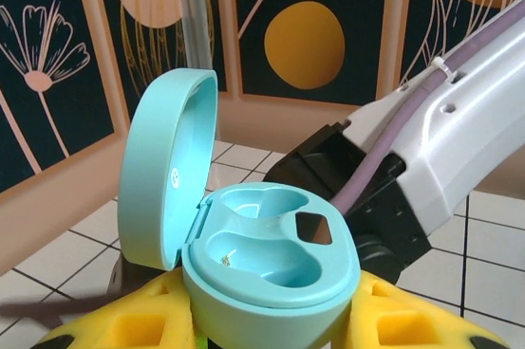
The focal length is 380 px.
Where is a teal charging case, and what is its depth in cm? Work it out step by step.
Pixel: (272, 292)
Edges: (132, 122), (327, 341)
Apparent span = sqrt((327 - 132)^2 + (341 - 122)^2) = 293 px
Real span: about 5.7 cm
Distance from the camera = focal length * real span / apparent span = 380 * 5.7 / 293 = 7.4 cm
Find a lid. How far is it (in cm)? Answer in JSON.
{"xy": [171, 136], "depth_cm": 6.3}
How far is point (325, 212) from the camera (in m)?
0.103
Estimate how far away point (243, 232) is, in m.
0.090
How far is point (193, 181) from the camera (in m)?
0.107
